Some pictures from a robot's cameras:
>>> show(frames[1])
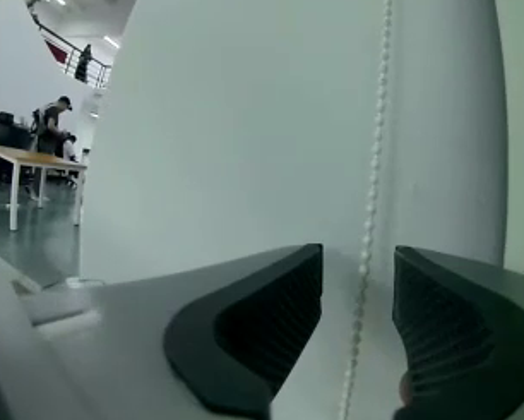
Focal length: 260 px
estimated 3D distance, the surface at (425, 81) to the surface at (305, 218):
8.4 centimetres
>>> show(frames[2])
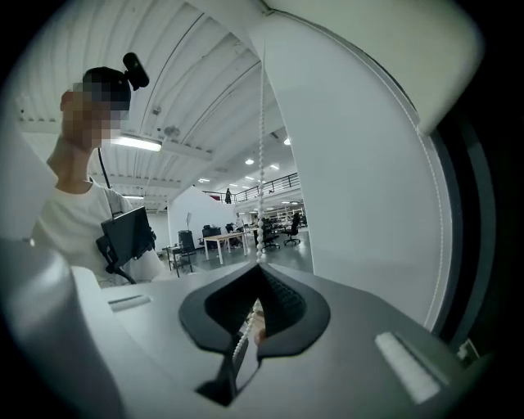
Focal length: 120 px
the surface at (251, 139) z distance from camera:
171.1 centimetres
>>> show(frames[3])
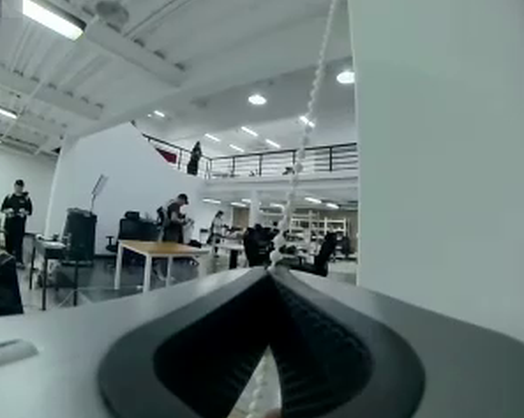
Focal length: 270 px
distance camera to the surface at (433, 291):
18.3 centimetres
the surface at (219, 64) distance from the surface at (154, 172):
288.7 centimetres
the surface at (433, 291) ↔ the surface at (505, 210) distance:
8.0 centimetres
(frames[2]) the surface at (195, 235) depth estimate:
403.8 centimetres
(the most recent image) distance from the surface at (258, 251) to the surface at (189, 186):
175.5 centimetres
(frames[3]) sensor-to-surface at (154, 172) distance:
434.1 centimetres
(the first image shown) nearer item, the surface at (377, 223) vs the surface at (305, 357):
The surface at (377, 223)
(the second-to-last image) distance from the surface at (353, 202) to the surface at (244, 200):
449.4 centimetres
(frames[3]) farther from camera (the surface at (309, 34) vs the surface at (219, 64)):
The surface at (219, 64)
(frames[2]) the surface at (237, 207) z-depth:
474.2 centimetres
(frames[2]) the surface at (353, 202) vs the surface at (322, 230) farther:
The surface at (322, 230)
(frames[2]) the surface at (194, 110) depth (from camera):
122.2 centimetres
